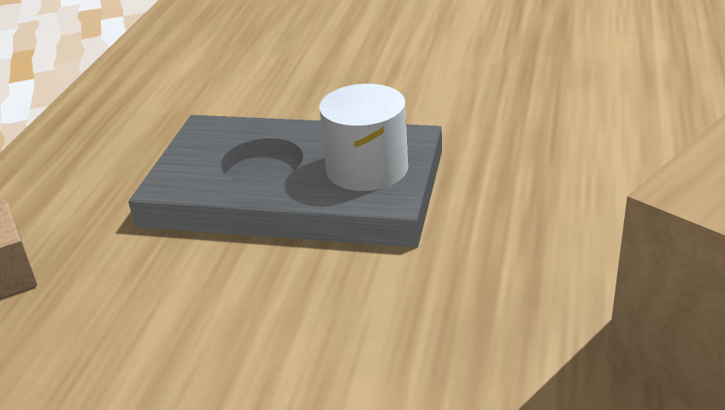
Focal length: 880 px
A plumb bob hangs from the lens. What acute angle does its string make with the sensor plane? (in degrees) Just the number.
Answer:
35
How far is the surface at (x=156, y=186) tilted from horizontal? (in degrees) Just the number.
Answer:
0
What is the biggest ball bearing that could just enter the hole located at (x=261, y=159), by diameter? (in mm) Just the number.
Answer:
27
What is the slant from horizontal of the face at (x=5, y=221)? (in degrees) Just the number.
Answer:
1
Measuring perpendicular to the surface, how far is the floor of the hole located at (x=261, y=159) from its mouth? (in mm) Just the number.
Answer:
6
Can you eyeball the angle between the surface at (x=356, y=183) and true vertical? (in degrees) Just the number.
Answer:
0
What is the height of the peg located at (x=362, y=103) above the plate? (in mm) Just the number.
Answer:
23
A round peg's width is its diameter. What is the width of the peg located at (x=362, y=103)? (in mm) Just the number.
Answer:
26
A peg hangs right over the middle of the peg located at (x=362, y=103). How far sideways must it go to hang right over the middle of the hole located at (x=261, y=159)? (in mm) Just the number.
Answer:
36
